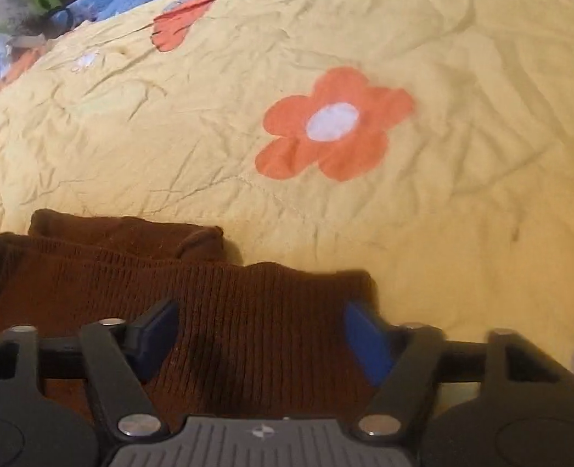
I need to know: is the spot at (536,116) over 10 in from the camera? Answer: no
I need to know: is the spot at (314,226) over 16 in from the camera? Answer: no
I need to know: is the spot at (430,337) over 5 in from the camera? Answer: no
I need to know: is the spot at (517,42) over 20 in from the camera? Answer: no
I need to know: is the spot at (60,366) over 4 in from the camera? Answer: no
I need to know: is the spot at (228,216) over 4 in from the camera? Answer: yes
